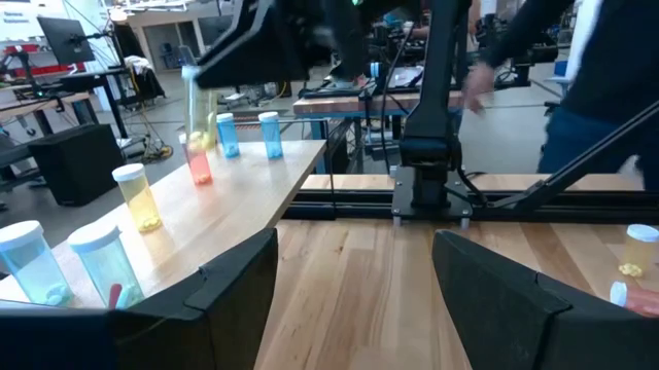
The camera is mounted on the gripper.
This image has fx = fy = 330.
Of the surface at (x=261, y=319) and the surface at (x=640, y=237), the lower depth value goes to the surface at (x=261, y=319).
In camera coordinates, the surface at (x=261, y=61) has a depth of 227mm.
Of the surface at (x=359, y=101) and the surface at (x=101, y=32), the camera is farther from the surface at (x=101, y=32).
Between the surface at (x=325, y=86) and the surface at (x=605, y=225), the object deeper in the scene is the surface at (x=325, y=86).
